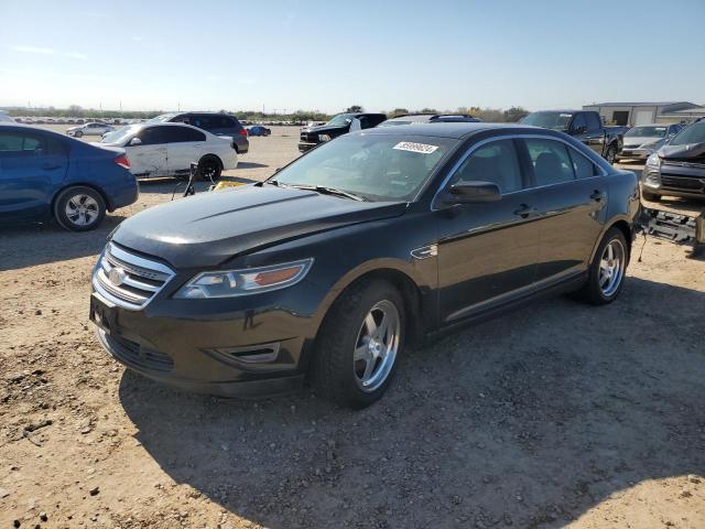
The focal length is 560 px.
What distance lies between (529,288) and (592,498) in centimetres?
198

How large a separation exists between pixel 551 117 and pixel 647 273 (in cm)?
1069

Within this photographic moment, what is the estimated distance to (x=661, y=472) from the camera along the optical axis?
2.94 m

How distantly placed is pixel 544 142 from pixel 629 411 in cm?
230

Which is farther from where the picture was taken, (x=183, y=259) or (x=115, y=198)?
(x=115, y=198)

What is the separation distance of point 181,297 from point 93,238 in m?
5.60

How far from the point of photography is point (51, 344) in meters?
4.18

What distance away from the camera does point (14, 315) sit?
15.6 ft

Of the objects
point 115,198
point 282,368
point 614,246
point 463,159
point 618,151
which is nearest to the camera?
point 282,368

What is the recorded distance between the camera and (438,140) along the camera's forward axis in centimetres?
412

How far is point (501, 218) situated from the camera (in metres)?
4.09

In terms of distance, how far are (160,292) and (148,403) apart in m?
0.92

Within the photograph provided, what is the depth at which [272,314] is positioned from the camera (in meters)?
2.90

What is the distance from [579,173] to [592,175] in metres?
0.21

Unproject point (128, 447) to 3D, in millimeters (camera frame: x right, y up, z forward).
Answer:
(-1210, -990, 3035)

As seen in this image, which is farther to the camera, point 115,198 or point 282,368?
point 115,198

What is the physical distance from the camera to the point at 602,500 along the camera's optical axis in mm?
2715

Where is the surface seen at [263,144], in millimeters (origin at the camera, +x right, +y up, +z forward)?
(-5339, 7196, 33844)

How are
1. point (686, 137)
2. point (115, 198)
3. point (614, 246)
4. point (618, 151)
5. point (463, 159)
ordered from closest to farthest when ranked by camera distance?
point (463, 159) < point (614, 246) < point (115, 198) < point (686, 137) < point (618, 151)

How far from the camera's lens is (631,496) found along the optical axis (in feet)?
9.02

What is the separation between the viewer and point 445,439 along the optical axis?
10.5 ft

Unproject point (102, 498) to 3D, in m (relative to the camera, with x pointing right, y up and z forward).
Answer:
(-1.18, -1.11, 2.65)
